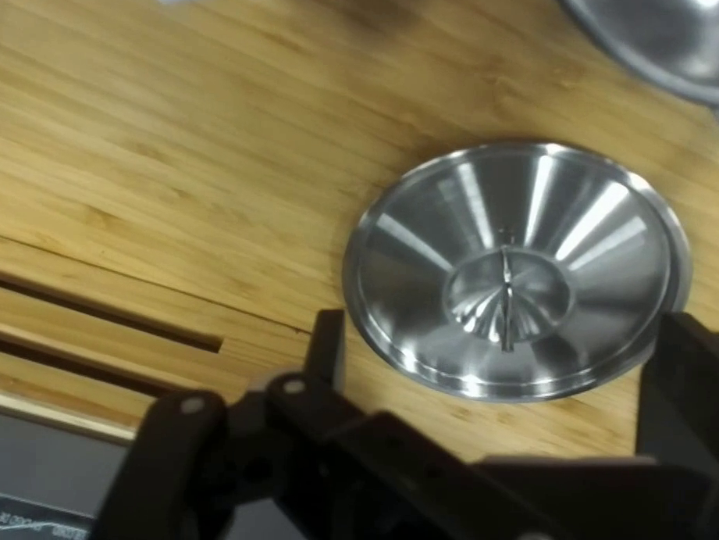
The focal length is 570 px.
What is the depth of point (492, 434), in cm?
27.5
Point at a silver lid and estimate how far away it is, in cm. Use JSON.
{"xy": [593, 290], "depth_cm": 20.4}
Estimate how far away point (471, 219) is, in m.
0.194
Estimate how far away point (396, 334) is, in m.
0.233
